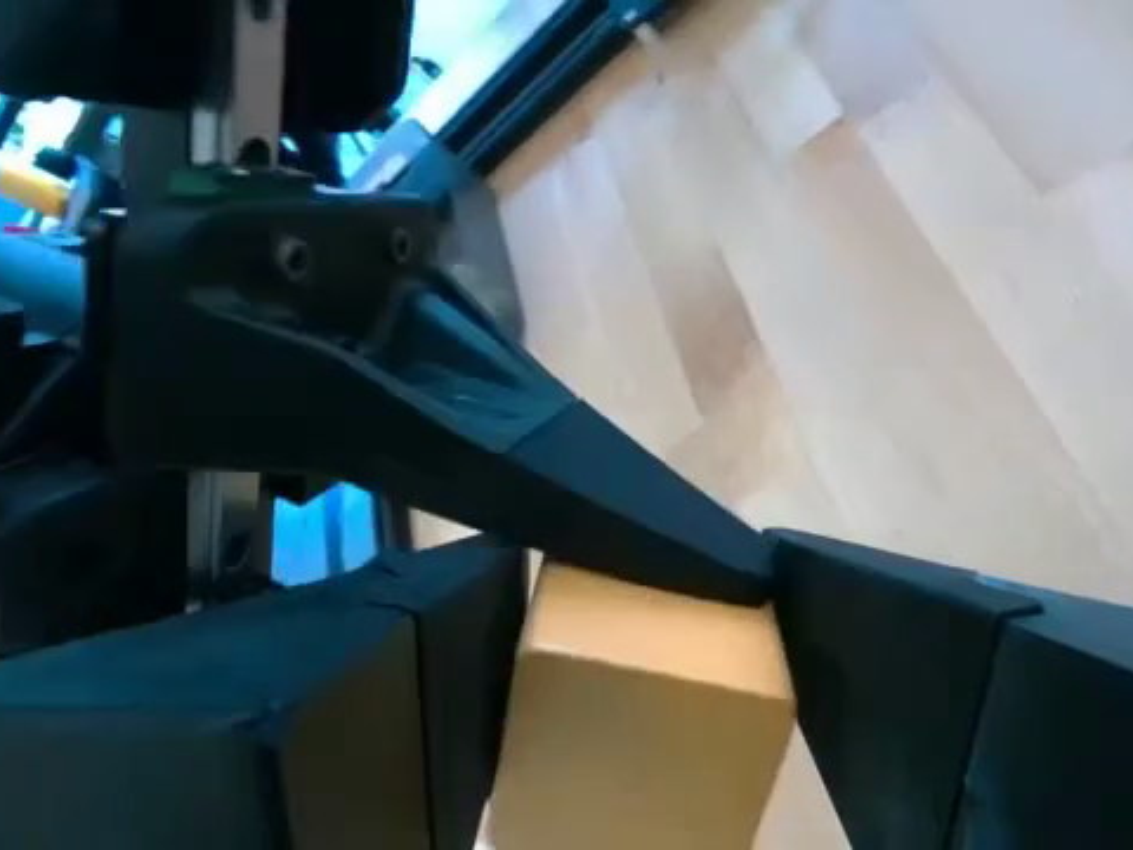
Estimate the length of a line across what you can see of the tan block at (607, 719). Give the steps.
Real size ≈ 3.3 cm
Opposite edges: (510, 703), (784, 750)
Size in pixels = √((784 − 510)² + (750 − 703)²) = 278 px
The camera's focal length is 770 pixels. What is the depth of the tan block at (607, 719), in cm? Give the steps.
Distance from the camera = focal length × real size / size in pixels = 770 × 3.3 / 278 = 9.1 cm
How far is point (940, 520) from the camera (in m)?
0.319
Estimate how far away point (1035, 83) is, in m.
0.347
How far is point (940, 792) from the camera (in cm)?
7.1
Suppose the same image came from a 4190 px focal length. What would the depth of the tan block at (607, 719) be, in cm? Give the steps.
Distance from the camera = focal length × real size / size in pixels = 4190 × 3.3 / 278 = 49.7 cm
